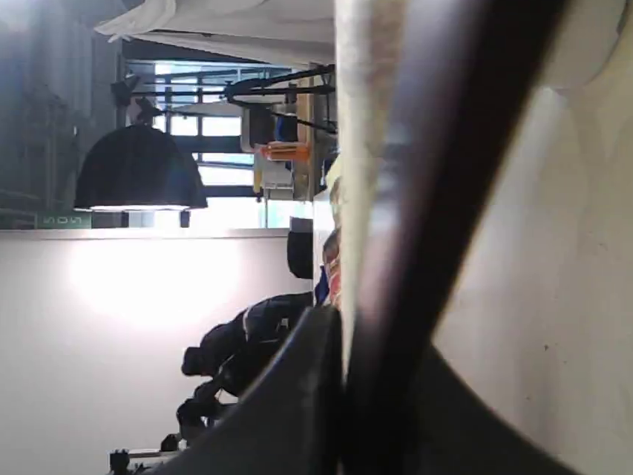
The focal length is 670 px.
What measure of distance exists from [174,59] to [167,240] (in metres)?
1.82

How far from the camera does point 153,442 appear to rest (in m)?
4.25

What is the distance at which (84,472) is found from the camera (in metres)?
4.26

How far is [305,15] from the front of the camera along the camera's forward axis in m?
2.69

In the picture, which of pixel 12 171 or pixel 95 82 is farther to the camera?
pixel 95 82

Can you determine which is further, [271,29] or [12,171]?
[12,171]

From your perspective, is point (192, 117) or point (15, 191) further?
point (15, 191)

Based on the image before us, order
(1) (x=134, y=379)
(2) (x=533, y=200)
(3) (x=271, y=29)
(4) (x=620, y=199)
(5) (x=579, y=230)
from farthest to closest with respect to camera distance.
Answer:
(1) (x=134, y=379), (3) (x=271, y=29), (2) (x=533, y=200), (5) (x=579, y=230), (4) (x=620, y=199)

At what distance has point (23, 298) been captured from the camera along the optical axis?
436.6cm

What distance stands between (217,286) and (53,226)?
1.40 metres

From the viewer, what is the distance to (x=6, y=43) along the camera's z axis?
4.99 meters

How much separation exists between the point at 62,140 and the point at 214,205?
74.49 inches

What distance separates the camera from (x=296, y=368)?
93 millimetres

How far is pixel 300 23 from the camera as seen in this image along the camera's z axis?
2.75 metres

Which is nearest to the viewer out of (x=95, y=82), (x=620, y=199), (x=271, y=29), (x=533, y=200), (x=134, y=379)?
(x=620, y=199)

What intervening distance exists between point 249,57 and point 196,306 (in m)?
1.78

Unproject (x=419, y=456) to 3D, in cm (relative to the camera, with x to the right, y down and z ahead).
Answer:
(1.1, 2.2, 7.0)

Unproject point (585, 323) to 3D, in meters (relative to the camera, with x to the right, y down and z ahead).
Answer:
(0.172, 0.055, 0.426)

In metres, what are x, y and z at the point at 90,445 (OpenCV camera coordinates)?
(-1.348, 1.244, 4.268)

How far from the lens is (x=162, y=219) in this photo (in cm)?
453.7

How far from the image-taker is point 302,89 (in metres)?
3.00

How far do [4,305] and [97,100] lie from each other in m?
2.47

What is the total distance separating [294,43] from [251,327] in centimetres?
140.6
